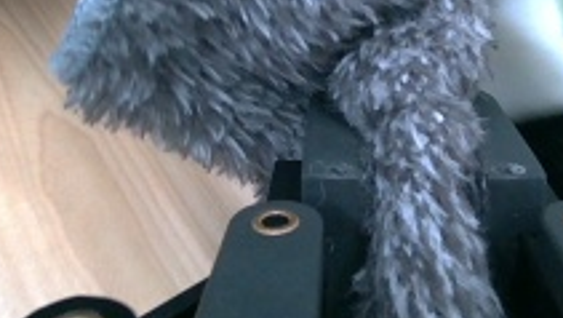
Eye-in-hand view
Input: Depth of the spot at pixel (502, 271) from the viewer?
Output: about 7.6 cm
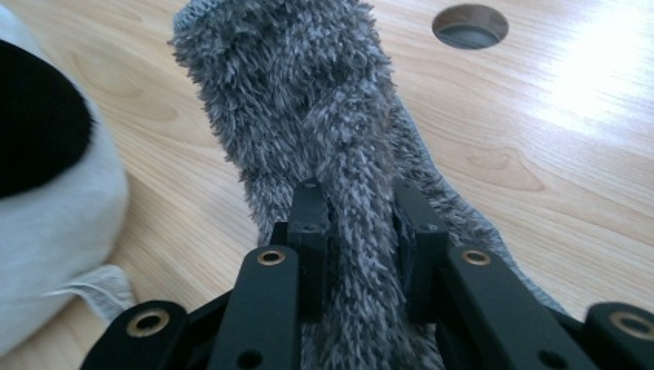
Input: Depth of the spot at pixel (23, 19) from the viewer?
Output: about 31.6 cm
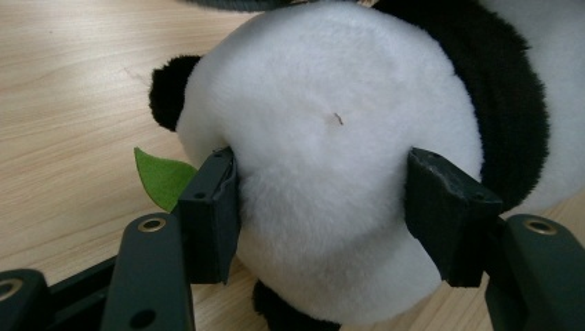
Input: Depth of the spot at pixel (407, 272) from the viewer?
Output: about 9.0 cm
